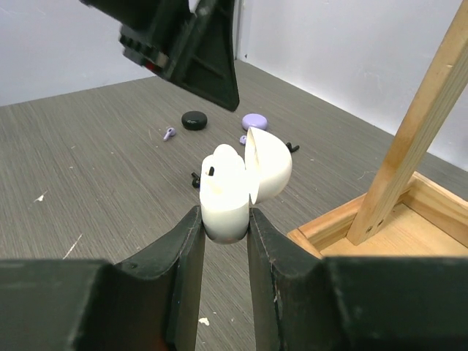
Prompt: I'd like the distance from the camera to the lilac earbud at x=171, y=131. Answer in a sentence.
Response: It's roughly 51.2 cm from the lens.

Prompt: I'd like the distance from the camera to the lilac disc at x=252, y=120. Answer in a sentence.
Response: It's roughly 54.1 cm from the lens.

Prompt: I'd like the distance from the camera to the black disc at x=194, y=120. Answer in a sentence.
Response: It's roughly 53.1 cm from the lens.

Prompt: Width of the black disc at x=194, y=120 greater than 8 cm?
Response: nope

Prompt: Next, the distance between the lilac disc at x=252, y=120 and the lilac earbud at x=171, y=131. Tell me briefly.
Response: About 15.2 cm, straight-line.

